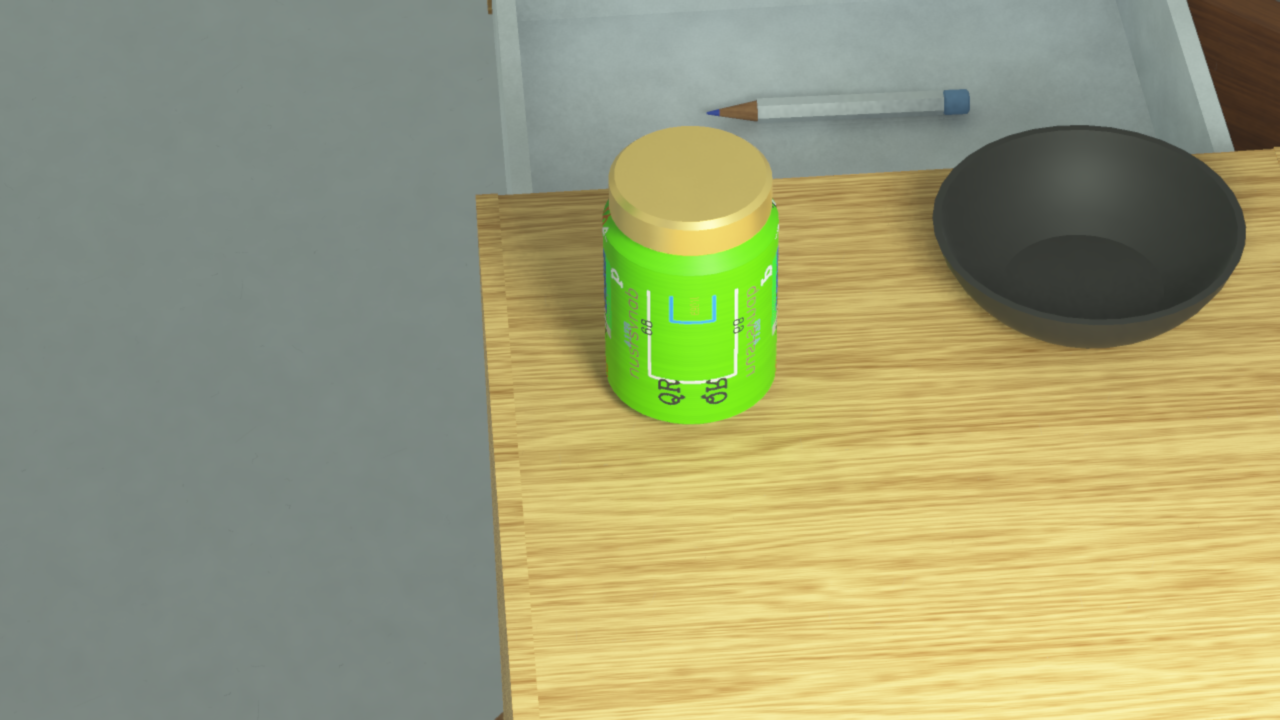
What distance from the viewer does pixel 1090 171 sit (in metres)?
1.359

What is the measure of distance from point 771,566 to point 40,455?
6.633ft

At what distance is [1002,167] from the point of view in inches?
53.23

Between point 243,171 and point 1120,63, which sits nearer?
point 1120,63

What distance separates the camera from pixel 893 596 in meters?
1.225

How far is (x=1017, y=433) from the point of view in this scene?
4.213ft

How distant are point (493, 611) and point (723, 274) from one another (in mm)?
1815

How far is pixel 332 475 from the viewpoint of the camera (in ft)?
10.349

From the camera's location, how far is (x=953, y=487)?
126.4 centimetres

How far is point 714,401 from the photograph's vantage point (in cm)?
127.5

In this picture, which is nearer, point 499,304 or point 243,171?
point 499,304

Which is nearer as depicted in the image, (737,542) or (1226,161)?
(737,542)

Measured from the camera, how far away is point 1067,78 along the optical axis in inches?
62.50

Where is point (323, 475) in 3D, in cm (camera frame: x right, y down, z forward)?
(-27.4, 10.0, 315.4)

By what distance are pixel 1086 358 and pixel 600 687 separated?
0.235 meters

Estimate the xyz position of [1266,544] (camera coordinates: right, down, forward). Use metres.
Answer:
(0.213, 0.063, 1.242)

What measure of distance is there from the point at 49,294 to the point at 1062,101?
1904 mm

